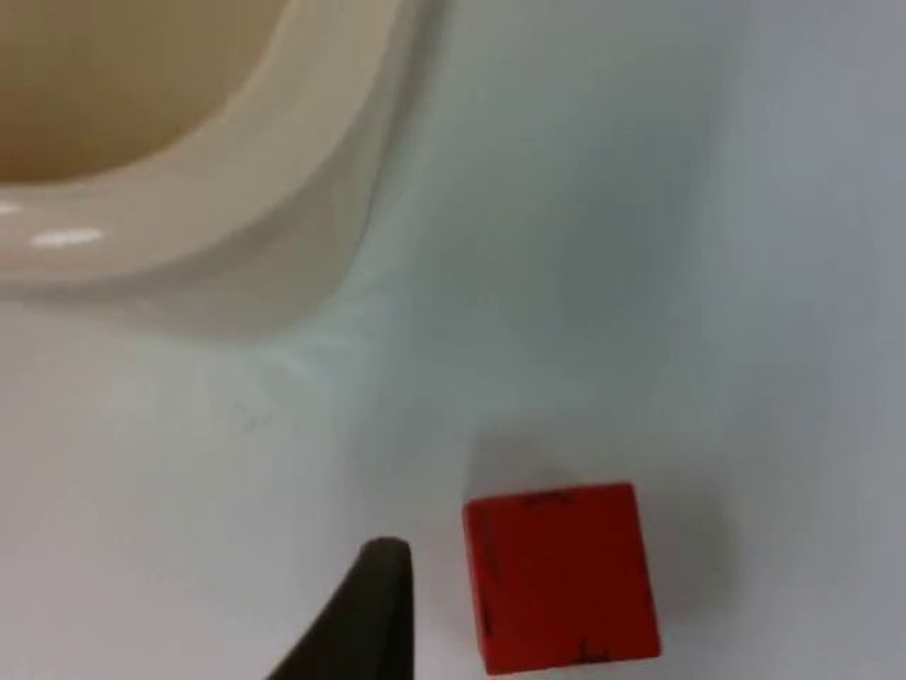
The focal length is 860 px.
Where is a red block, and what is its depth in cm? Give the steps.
Pixel: (561, 588)
Edges: (473, 589), (646, 568)
Apparent span = √((646 - 473)² + (589 - 568)²) = 174 px
Real span ≈ 4.8 cm
Distance from the camera = focal length × real span / apparent span = 860 × 4.8 / 174 = 23.7 cm
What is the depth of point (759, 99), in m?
0.323
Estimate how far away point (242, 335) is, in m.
0.293
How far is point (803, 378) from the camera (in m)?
0.299
